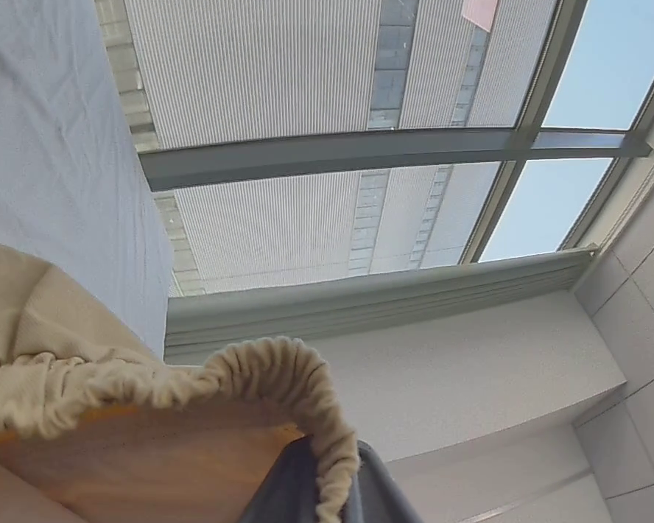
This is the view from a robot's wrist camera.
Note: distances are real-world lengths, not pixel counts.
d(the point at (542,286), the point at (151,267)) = 2.3 m
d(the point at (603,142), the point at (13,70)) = 2.3 m
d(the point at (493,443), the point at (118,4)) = 2.8 m
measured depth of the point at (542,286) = 2.3 m
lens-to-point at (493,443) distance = 2.1 m
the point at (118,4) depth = 0.9 m
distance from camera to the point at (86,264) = 0.7 m
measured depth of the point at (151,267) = 1.2 m
